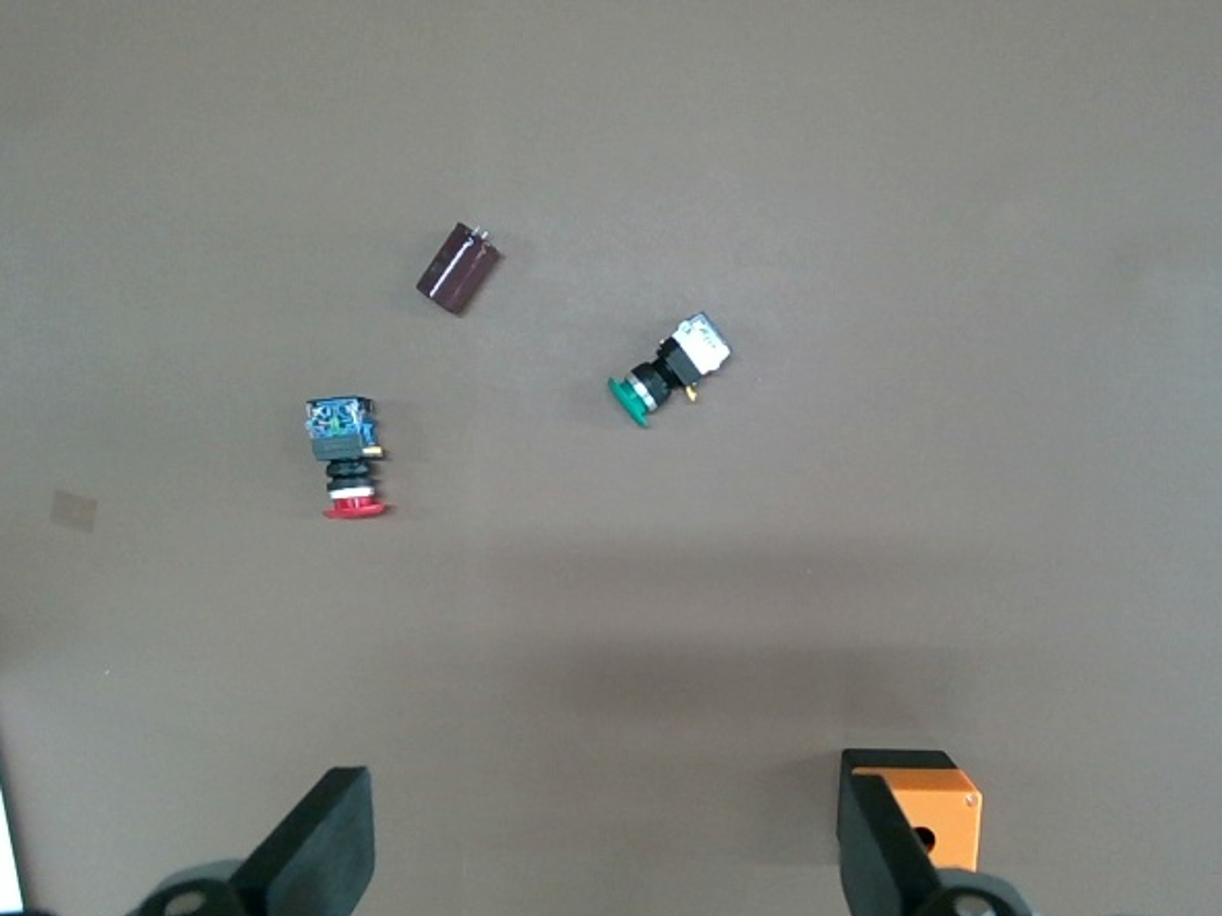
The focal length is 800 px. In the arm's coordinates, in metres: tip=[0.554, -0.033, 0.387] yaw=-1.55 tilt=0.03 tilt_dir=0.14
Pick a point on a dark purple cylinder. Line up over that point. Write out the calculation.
Dark purple cylinder: pixel (466, 257)
Spot straight below the gripper: (648, 537)
Error right in the picture ≈ -0.112 m
Error up in the picture ≈ 0.185 m
Picture right, in the arm's axes = (cos(yaw), sin(yaw)) = (cos(-1.55), sin(-1.55)) = (0.021, -1.000)
Picture up, in the arm's axes = (-sin(yaw), cos(yaw)) = (1.000, 0.021)
Move = error right · picture right + error up · picture up = -0.112 · (0.021, -1.000) + 0.185 · (1.000, 0.021) = (0.183, 0.116) m
Goal = tip + move = (0.554, -0.033) + (0.183, 0.116) = (0.737, 0.083) m
Length of the move = √(0.183² + 0.116²) = 0.217 m
Lined up to begin with (within 0.02 m)? 0.217 ≥ 0.02, so no
